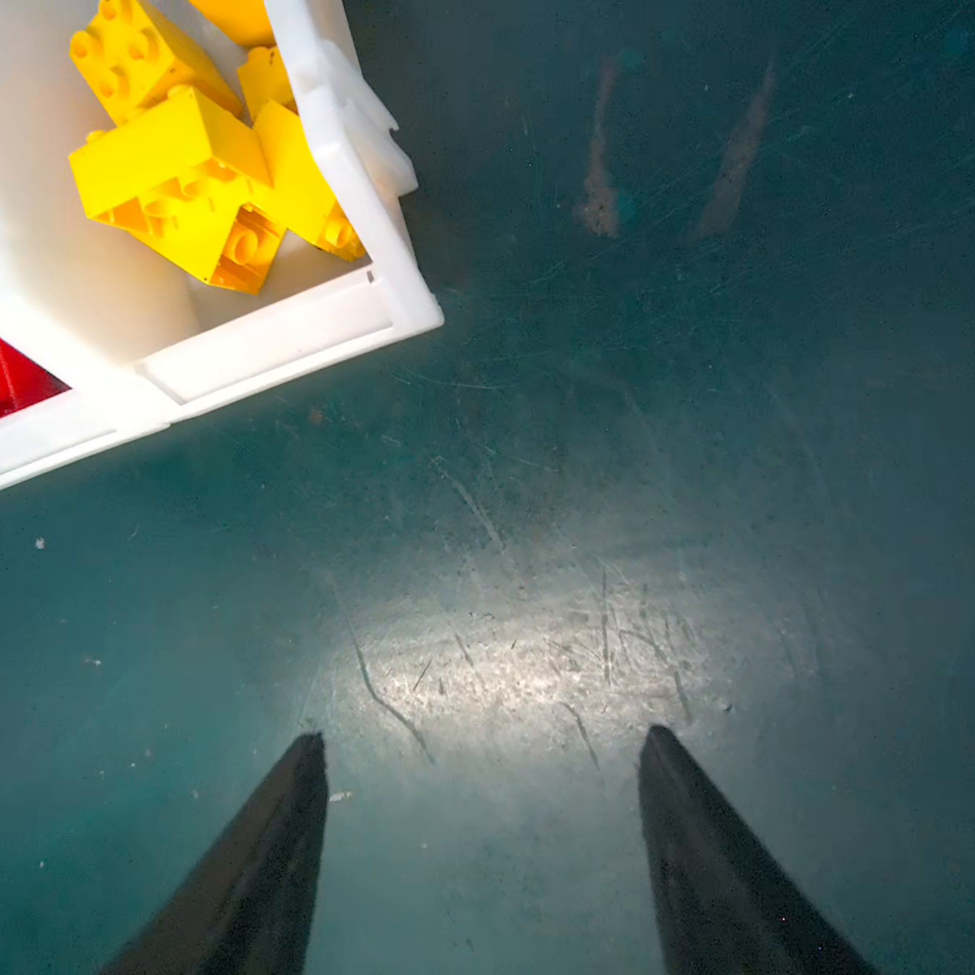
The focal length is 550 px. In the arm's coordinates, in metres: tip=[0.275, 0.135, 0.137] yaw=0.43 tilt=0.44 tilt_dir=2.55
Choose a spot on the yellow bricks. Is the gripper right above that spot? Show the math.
Yellow bricks: pixel (185, 177)
Where the gripper would land: (539, 561)
Error right in the image ~ -0.106 m
Error up in the image ~ 0.126 m
Image right, in the arm's axes = (cos(yaw), sin(yaw)) = (cos(0.43), sin(0.43)) = (0.909, 0.417)
Image up, in the arm's axes = (-sin(yaw), cos(yaw)) = (-0.417, 0.909)
Move = error right * image right + error up * image up = -0.106 * (0.909, 0.417) + 0.126 * (-0.417, 0.909) = (-0.149, 0.070) m
Target = tip + move = (0.275, 0.135) + (-0.149, 0.070) = (0.126, 0.205) m
Length of the move = sqrt((-0.149)**2 + 0.070**2) = 0.165 m
Lined up (within 0.02 m)? 0.165 >= 0.02, so no
